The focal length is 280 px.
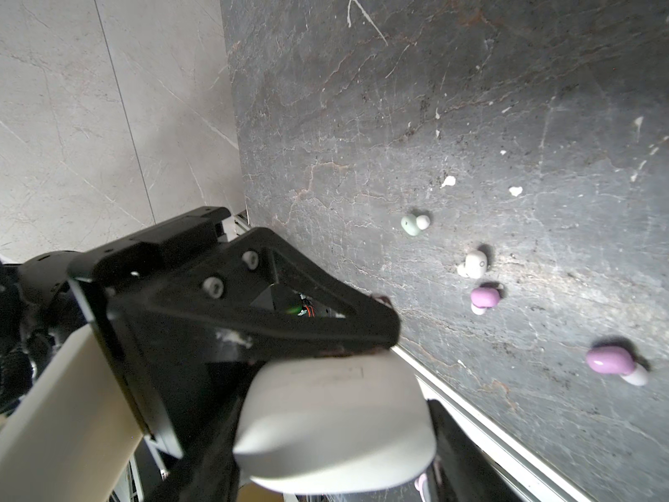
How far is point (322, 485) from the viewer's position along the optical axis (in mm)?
80

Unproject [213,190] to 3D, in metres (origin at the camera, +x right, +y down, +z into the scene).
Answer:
(-0.289, -0.135, 0.673)

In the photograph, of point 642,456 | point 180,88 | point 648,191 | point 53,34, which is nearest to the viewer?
point 648,191

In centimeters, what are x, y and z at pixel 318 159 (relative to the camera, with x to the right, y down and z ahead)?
(-2.2, -11.5, 37.7)

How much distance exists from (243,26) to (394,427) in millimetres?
552

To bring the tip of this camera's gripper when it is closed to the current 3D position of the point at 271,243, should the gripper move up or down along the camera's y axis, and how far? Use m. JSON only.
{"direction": "up", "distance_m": 0.054}

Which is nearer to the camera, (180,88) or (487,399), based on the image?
(487,399)

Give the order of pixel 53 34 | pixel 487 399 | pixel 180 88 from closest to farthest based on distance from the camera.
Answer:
pixel 487 399 → pixel 53 34 → pixel 180 88

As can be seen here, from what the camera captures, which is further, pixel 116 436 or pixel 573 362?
pixel 573 362

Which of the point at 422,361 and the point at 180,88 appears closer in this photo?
the point at 422,361

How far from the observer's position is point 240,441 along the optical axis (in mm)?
77

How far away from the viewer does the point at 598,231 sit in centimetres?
17.1

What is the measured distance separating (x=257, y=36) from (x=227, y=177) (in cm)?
32.9

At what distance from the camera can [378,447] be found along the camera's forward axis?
0.076m

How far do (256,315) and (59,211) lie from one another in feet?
2.129

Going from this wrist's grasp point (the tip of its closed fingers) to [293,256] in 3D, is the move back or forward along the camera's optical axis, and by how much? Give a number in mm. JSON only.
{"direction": "forward", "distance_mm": 22}

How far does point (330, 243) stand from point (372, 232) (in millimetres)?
92

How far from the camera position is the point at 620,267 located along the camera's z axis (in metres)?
0.167

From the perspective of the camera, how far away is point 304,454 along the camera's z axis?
0.076 metres

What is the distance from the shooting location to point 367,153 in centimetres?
30.4

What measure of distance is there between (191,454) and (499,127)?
23.7 cm

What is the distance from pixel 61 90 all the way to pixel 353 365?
2.166ft

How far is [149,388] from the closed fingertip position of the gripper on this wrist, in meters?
0.062

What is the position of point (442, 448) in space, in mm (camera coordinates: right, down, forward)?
(31, 52, 79)

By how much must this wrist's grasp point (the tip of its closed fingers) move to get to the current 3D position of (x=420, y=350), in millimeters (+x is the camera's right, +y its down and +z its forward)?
(98, 55, 223)

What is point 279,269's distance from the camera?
0.119 metres

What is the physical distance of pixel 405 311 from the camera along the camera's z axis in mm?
320
